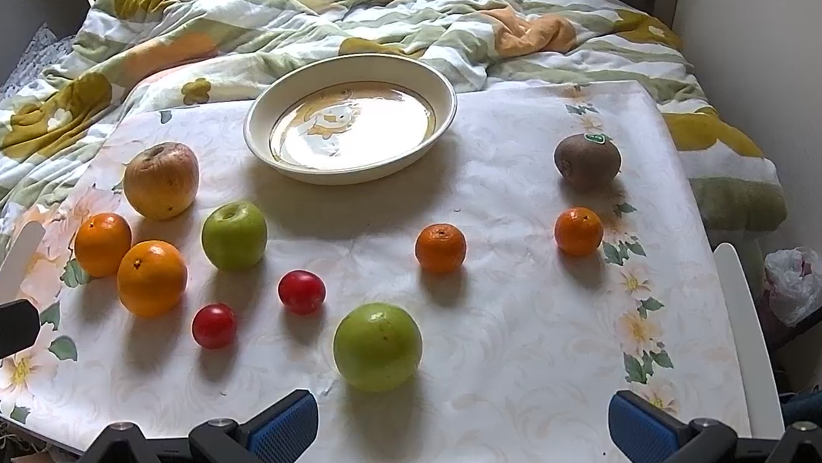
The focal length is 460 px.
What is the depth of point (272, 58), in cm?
76.6
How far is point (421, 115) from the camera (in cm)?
41.9
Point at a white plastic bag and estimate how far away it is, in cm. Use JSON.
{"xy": [798, 284], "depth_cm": 66.5}
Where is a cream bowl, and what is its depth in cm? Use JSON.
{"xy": [322, 90], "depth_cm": 44.3}
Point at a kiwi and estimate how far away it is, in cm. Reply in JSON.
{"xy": [587, 159], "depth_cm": 35.6}
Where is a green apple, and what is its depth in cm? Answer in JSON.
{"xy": [377, 342], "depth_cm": 24.9}
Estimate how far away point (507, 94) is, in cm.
47.8
